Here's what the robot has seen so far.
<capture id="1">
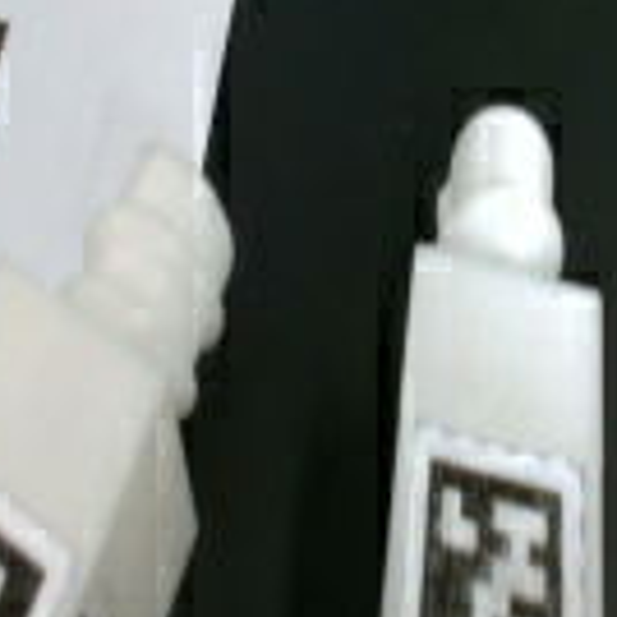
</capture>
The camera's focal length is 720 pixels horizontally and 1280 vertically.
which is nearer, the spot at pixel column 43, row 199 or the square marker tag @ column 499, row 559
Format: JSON {"estimate": "square marker tag @ column 499, row 559"}
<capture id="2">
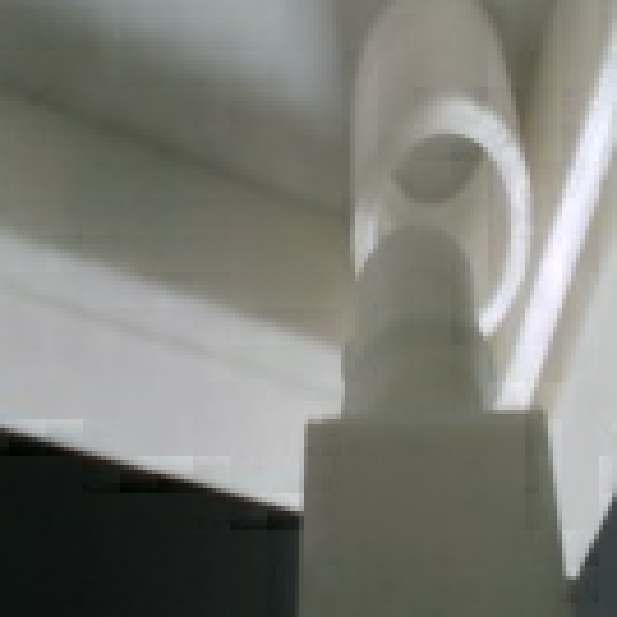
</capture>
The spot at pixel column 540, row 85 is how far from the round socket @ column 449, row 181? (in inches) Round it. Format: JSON {"estimate_in": 1}
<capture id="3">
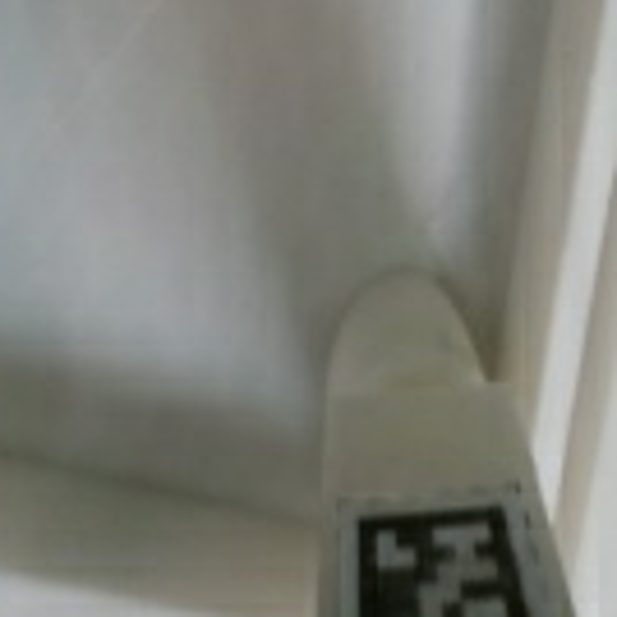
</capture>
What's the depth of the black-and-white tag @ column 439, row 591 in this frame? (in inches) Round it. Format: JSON {"estimate_in": 3}
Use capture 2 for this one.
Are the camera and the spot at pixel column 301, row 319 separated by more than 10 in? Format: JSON {"estimate": false}
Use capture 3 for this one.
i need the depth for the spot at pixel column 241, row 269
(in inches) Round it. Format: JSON {"estimate_in": 6}
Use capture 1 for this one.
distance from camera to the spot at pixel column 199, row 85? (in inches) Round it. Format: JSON {"estimate_in": 7}
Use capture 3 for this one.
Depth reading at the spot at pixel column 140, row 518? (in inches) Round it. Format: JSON {"estimate_in": 6}
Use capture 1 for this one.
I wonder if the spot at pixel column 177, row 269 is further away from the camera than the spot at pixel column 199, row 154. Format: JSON {"estimate": false}
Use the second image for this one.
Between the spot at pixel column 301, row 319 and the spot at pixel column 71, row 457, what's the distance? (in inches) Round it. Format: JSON {"estimate_in": 3}
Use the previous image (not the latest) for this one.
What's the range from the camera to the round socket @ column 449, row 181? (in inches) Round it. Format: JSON {"estimate_in": 6}
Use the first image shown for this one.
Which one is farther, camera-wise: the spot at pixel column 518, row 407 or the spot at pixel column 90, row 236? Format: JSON {"estimate": "spot at pixel column 90, row 236"}
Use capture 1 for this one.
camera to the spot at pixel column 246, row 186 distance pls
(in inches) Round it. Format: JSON {"estimate_in": 7}
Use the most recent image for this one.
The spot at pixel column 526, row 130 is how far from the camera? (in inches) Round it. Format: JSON {"estimate_in": 6}
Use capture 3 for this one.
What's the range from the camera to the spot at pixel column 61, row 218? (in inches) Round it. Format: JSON {"estimate_in": 6}
